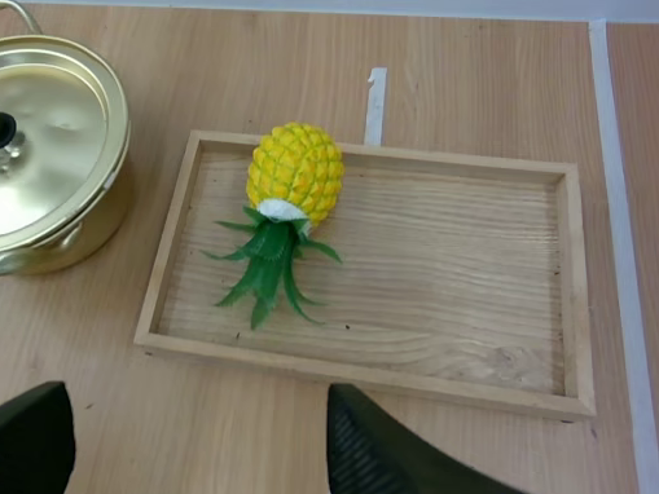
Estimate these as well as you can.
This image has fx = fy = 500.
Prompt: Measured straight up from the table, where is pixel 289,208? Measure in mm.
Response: 58 mm

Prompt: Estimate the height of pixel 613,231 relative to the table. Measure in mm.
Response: 0 mm

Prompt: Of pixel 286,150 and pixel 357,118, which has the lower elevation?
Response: pixel 357,118

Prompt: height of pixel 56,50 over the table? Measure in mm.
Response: 72 mm

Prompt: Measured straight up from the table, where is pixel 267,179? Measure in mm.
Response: 60 mm

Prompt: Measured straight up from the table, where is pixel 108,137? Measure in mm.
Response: 73 mm

